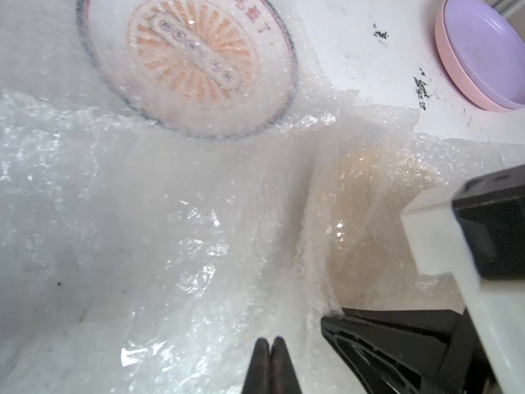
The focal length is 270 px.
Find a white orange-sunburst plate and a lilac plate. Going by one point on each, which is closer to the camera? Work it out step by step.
White orange-sunburst plate: at (218, 90), depth ≈ 23.1 cm
Lilac plate: at (493, 54), depth ≈ 44.6 cm
Compare the depths: 23.1 < 44.6
Answer: white orange-sunburst plate
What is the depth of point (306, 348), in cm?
20.5
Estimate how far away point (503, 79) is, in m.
0.44
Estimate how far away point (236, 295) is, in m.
0.20
